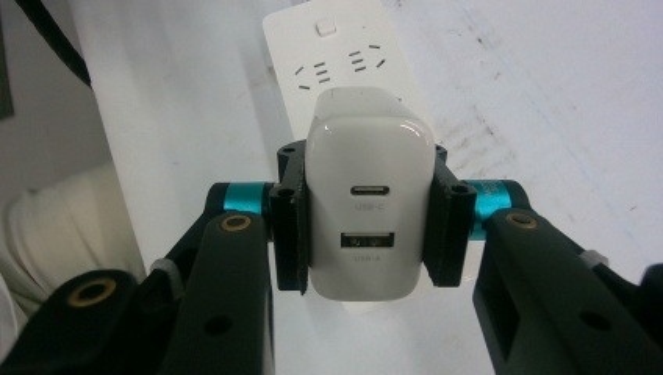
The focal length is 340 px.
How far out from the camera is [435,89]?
0.827 feet

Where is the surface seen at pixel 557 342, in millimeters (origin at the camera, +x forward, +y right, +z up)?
(47, 32, -22)

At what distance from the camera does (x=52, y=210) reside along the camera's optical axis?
1.233 ft

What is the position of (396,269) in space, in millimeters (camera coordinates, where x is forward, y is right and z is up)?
(99, 19, -24)

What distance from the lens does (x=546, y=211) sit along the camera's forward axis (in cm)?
22.3

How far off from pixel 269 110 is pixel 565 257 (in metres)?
0.229

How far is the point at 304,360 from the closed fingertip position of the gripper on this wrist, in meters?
0.147

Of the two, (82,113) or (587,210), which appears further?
(82,113)

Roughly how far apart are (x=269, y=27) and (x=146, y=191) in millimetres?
151

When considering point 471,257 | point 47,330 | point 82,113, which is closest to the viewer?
point 47,330

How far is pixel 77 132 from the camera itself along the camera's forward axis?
3.582 feet

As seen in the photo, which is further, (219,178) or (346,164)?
(219,178)

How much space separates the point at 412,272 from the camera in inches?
3.94

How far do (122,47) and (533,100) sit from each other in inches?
13.09

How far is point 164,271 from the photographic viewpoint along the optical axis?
6.6 cm

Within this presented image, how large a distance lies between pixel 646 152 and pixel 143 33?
1.294ft

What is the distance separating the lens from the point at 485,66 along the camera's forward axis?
253mm

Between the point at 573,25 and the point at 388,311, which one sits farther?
the point at 573,25

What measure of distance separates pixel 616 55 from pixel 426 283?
0.223 m

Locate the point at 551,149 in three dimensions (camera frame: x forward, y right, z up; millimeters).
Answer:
(233, 152, 26)

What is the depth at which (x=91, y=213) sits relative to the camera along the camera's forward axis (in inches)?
14.66

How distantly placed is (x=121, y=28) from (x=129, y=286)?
1.054ft

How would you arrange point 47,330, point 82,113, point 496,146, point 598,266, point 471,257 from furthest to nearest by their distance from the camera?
point 82,113 → point 496,146 → point 471,257 → point 598,266 → point 47,330

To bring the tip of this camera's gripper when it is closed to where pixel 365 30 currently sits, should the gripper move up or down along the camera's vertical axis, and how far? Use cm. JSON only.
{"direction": "up", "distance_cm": 11.5}

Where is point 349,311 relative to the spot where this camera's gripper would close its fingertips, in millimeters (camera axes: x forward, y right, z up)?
(106, 3, -74)

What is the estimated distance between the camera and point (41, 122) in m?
1.113

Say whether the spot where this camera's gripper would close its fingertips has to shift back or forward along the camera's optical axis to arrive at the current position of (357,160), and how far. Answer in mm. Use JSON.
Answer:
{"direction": "back", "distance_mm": 25}
